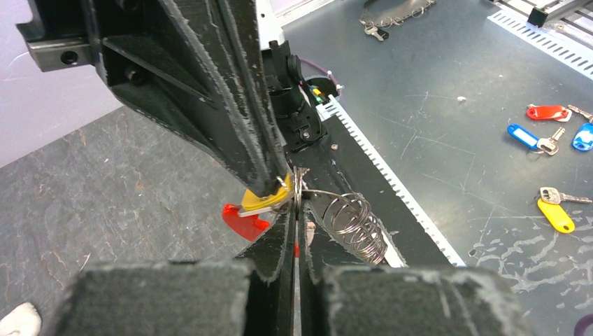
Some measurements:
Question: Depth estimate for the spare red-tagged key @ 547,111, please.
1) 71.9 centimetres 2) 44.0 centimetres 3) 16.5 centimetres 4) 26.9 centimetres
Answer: 2) 44.0 centimetres

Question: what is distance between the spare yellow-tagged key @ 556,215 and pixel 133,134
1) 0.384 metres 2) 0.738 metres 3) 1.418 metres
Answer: 2) 0.738 metres

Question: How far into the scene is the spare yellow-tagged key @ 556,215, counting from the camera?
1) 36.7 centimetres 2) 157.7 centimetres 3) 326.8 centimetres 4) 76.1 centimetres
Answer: 1) 36.7 centimetres

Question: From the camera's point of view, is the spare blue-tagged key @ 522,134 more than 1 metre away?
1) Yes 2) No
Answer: 2) No

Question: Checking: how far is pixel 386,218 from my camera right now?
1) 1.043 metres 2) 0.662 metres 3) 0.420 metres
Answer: 3) 0.420 metres

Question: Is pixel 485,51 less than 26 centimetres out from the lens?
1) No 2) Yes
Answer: 1) No

